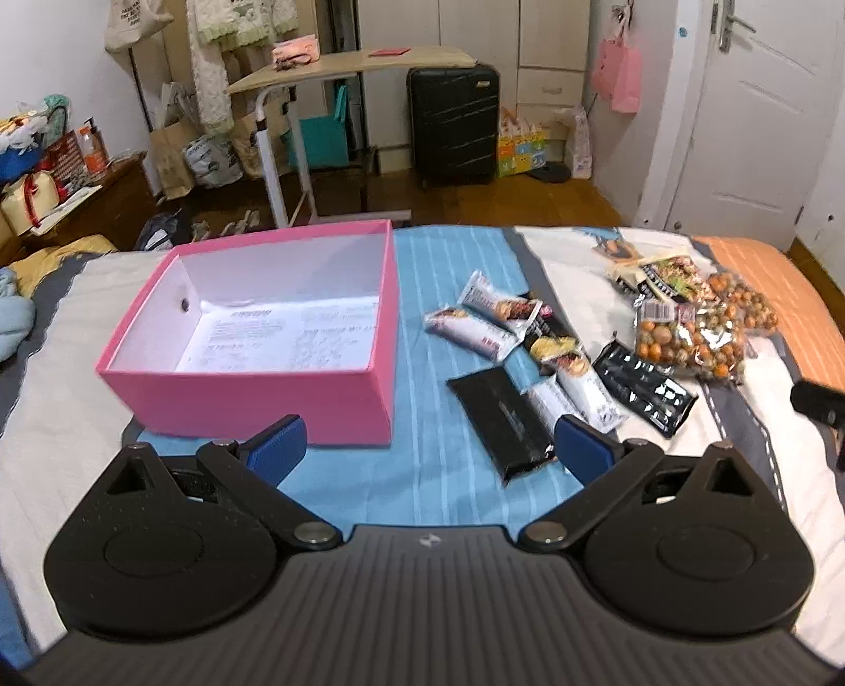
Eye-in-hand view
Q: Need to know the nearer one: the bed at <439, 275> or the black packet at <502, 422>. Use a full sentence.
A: Looking at the bed at <439, 275> and the black packet at <502, 422>, what sits nearer the lens is the black packet.
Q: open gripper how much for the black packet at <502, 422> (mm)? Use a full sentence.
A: The estimated width of the black packet at <502, 422> is 59 mm.
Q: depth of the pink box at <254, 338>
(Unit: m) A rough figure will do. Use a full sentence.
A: The camera is separated from the pink box at <254, 338> by 0.45 m.
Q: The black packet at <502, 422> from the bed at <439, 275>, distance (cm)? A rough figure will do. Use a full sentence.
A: Between the black packet at <502, 422> and the bed at <439, 275>, the distance is 24 cm.
